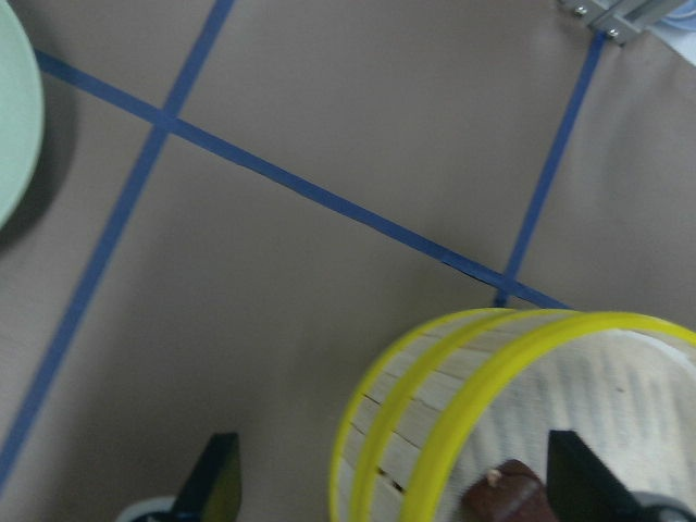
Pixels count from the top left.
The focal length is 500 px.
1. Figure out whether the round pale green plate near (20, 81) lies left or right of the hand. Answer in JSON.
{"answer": "left"}
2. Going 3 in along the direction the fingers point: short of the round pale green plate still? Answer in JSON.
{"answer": true}
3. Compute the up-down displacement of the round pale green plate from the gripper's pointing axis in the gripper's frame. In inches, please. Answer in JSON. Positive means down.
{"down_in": -5.6}
